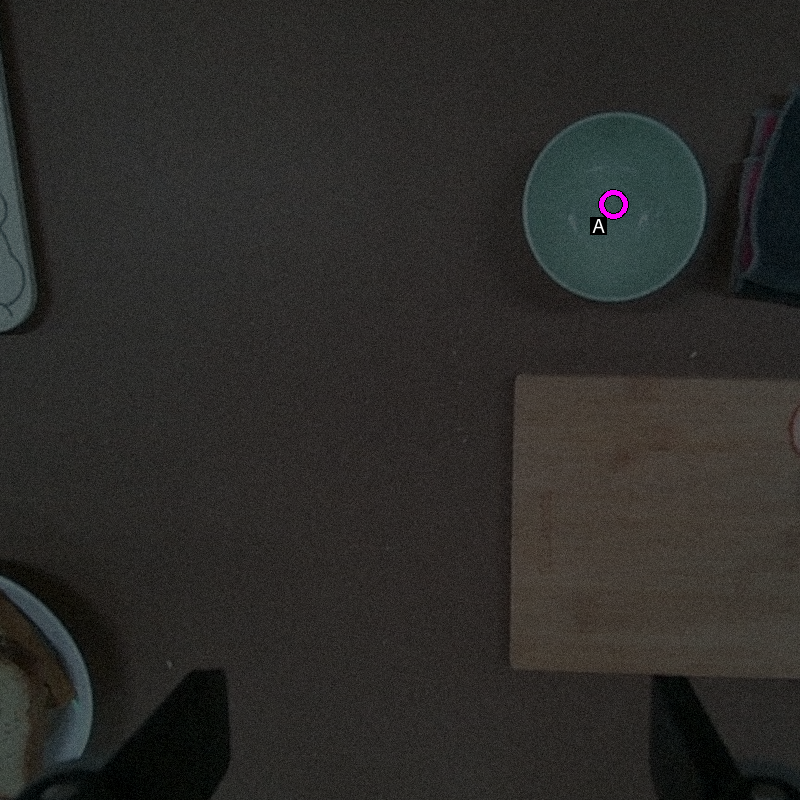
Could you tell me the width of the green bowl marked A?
120 millimetres

